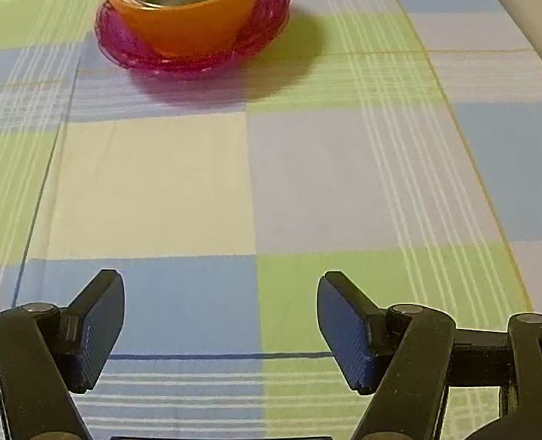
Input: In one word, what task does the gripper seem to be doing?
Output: Reaching
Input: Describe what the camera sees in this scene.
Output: A table is covered with a plaid cloth in pastel blue, green, yellow and grey. An orange bowl sits on a magenta plate at the top of the view, partly cut off. Dark gripper fingers reach in from the bottom, with nothing between them.
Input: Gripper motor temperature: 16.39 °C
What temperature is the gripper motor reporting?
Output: The gripper motor is reporting 16.39 °C.
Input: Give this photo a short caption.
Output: Open gripper above a pastel plaid tablecloth
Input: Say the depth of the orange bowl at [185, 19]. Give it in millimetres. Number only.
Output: 443
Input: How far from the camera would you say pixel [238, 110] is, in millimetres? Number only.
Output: 483
